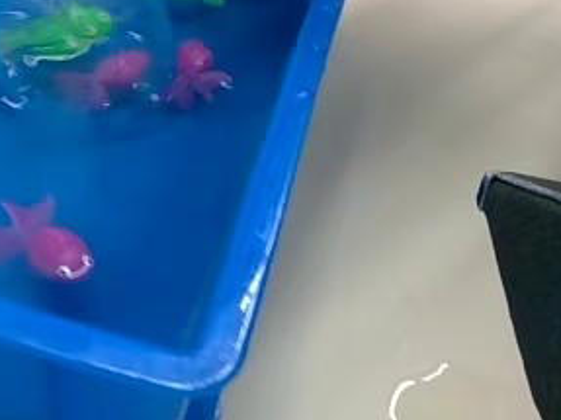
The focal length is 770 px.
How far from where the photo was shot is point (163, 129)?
29.1 centimetres

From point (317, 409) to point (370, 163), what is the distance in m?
0.116

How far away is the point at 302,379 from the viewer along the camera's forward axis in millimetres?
245

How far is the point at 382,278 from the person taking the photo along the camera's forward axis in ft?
0.937

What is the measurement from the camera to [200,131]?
29.5 centimetres

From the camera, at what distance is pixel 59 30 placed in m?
0.298

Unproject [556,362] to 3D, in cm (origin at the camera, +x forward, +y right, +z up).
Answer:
(8.7, 2.9, -1.6)

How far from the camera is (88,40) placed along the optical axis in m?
0.300

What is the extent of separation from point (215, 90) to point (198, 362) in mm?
179

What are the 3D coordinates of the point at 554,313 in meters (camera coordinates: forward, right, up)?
(0.087, 0.029, -0.011)

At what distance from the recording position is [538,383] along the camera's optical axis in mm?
90

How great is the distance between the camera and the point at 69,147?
0.896 ft

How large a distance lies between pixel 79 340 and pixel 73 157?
134 mm

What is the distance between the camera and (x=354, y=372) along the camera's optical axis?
0.842 feet

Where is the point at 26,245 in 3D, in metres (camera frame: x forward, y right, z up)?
(0.236, -0.081, -0.011)
